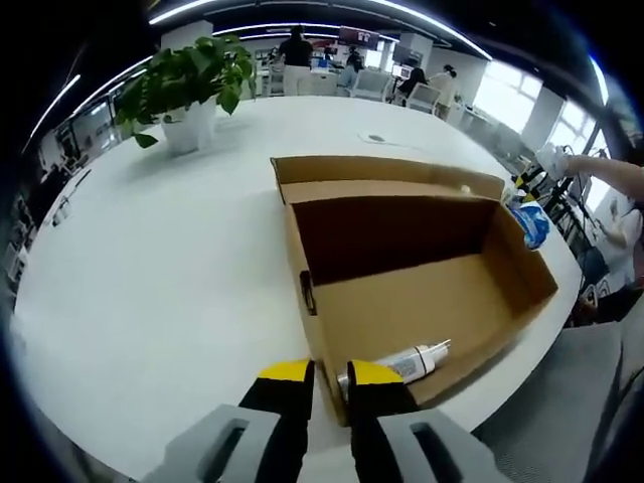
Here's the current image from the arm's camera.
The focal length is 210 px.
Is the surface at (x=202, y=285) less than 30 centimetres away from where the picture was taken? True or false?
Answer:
True
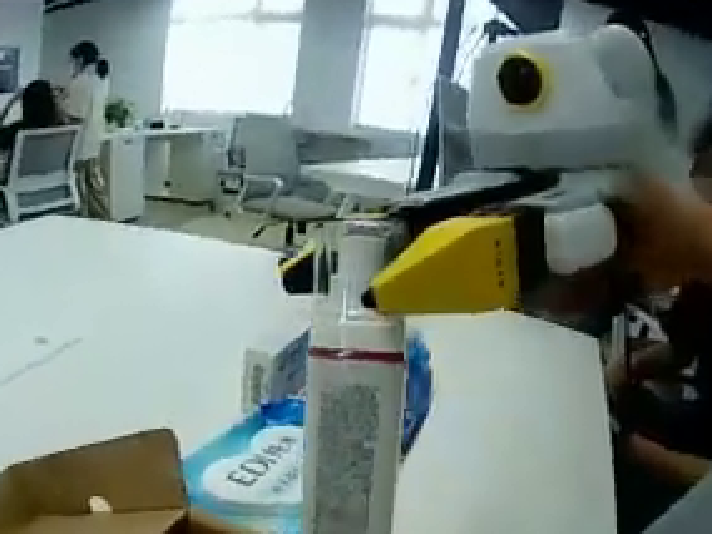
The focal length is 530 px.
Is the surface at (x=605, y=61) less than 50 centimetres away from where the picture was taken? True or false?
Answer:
True
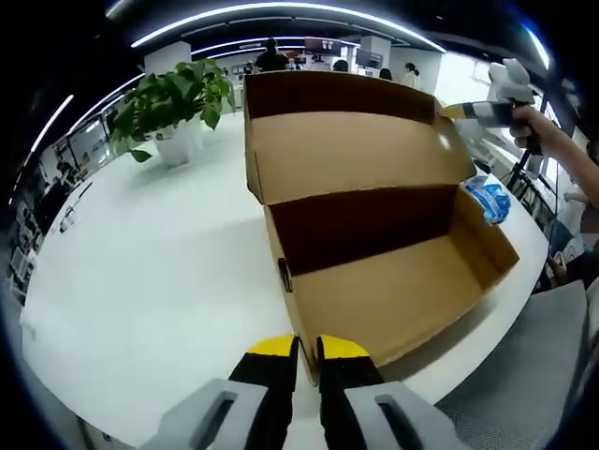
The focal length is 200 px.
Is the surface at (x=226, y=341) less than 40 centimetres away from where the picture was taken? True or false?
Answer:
True
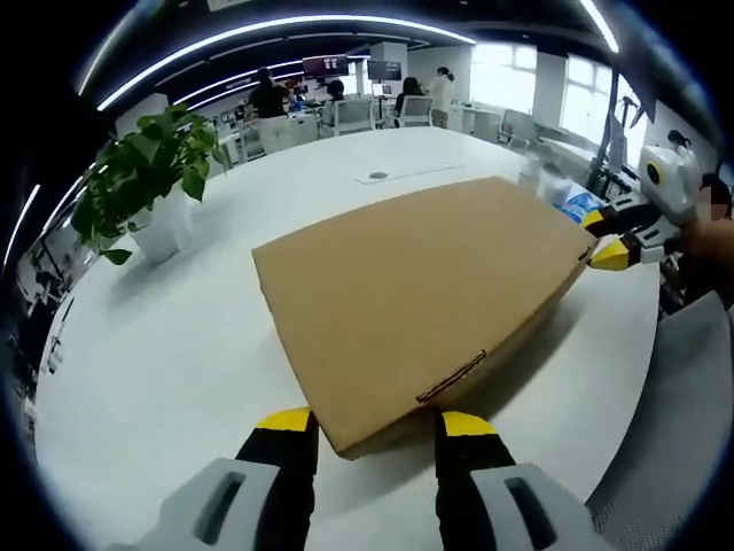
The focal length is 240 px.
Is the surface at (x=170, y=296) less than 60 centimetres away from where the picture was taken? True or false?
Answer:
True
